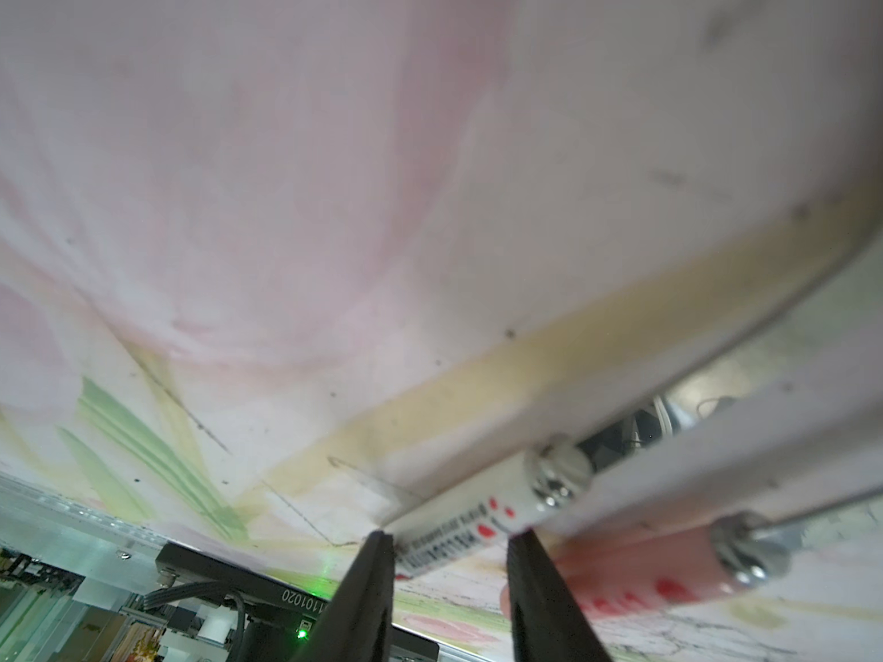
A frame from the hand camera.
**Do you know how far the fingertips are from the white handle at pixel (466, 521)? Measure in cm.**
3.2

